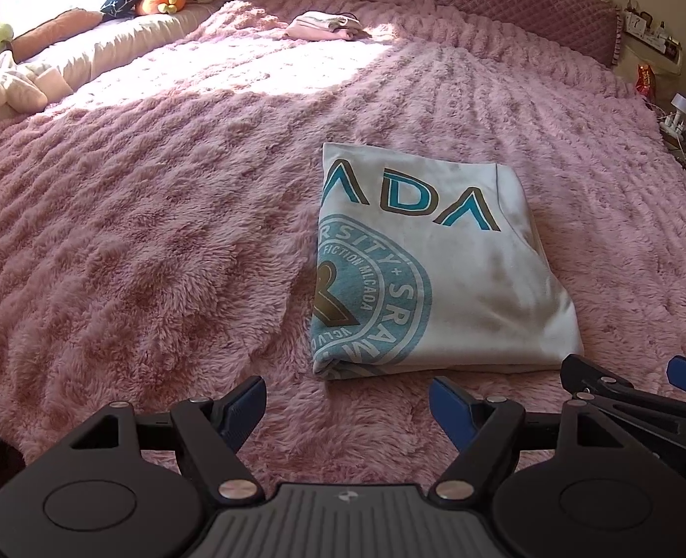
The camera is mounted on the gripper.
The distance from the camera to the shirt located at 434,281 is 318 mm.
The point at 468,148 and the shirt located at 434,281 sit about 351 mm from each other.
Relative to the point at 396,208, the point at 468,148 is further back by 154 mm.
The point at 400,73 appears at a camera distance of 861 mm.
